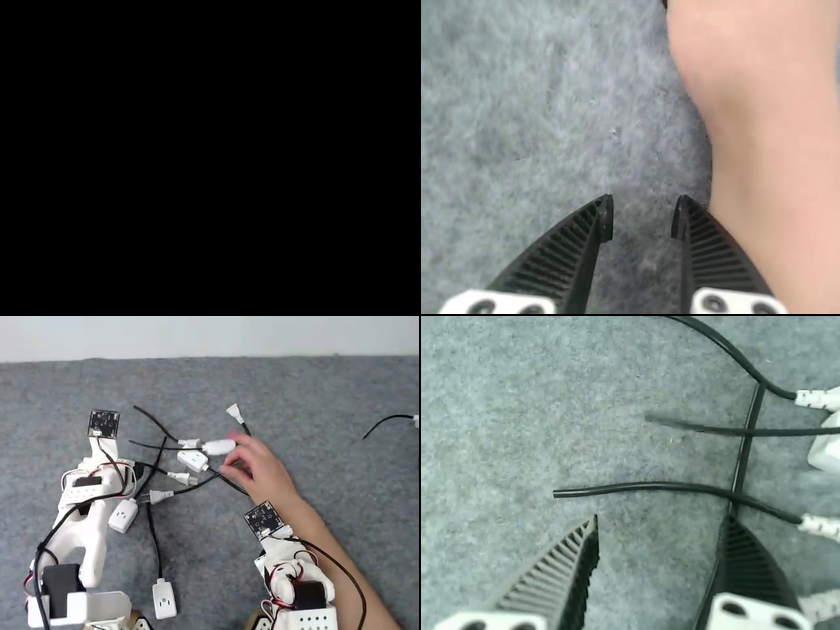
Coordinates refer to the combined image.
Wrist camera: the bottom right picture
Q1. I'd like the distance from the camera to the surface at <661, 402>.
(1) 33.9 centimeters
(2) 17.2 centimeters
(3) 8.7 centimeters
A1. (2)

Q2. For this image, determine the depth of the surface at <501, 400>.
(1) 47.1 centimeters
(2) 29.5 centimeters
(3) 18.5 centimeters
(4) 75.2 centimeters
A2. (3)

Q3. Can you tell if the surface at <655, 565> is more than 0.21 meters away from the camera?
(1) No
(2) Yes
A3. (1)

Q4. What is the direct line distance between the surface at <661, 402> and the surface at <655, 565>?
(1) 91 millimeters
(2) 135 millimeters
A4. (1)

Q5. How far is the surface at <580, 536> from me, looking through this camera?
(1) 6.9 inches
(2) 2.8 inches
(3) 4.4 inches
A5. (3)

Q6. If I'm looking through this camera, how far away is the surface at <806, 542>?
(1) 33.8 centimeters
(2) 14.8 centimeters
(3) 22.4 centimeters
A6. (2)

